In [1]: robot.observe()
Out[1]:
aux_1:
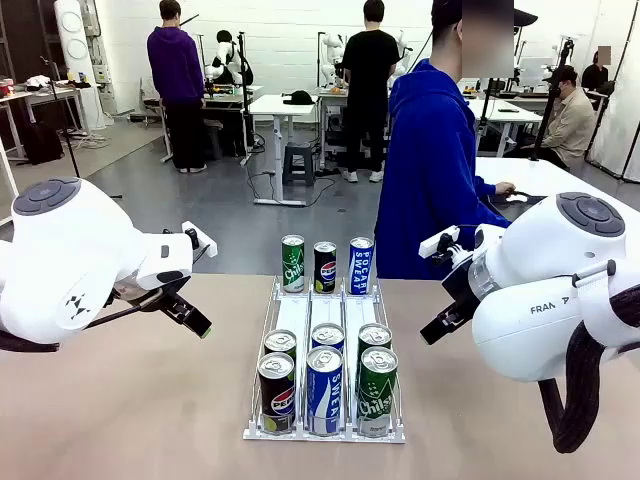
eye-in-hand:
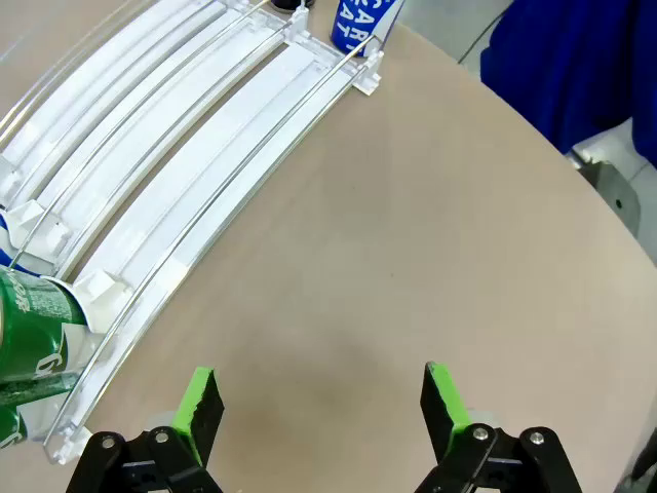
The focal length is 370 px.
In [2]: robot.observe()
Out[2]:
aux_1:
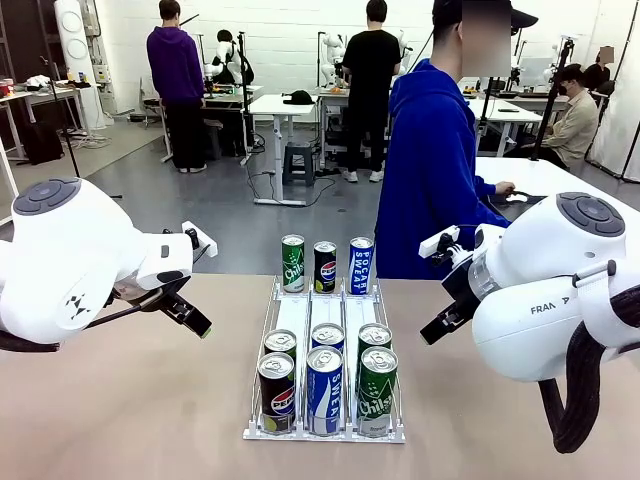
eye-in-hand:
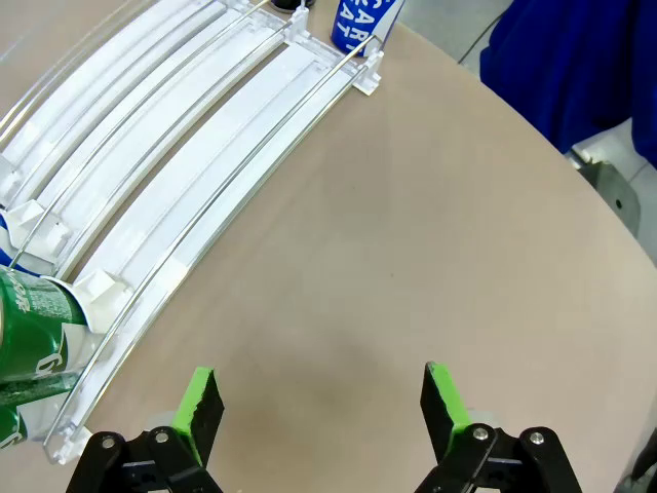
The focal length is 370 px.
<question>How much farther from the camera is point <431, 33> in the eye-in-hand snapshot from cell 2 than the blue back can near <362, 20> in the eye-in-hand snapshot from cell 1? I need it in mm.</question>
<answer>1239 millimeters</answer>
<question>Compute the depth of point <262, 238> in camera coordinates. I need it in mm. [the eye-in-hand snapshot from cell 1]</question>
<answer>257 millimeters</answer>
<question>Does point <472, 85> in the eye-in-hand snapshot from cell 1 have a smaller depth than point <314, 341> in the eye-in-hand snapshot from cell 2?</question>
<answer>no</answer>
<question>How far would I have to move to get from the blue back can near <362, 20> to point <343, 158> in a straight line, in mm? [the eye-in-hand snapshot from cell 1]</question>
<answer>118 millimeters</answer>
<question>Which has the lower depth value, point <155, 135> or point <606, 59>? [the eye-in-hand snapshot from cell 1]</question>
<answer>point <155, 135></answer>
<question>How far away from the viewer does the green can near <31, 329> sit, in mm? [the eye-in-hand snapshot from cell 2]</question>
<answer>119 millimeters</answer>
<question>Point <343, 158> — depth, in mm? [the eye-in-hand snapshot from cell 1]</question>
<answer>280 millimeters</answer>
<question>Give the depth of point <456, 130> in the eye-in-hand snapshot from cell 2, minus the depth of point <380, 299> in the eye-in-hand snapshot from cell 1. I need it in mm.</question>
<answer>41 millimeters</answer>
